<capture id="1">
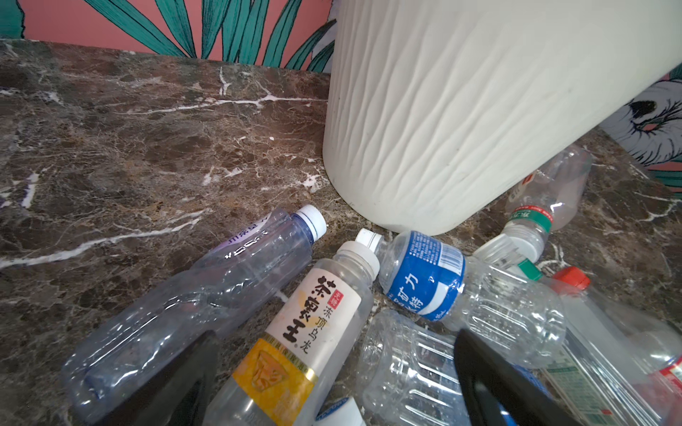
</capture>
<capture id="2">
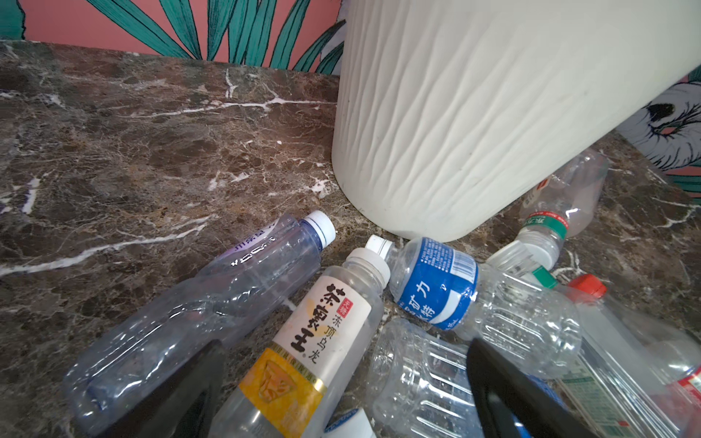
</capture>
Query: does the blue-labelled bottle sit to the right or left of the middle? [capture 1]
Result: right
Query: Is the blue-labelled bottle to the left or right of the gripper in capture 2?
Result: right
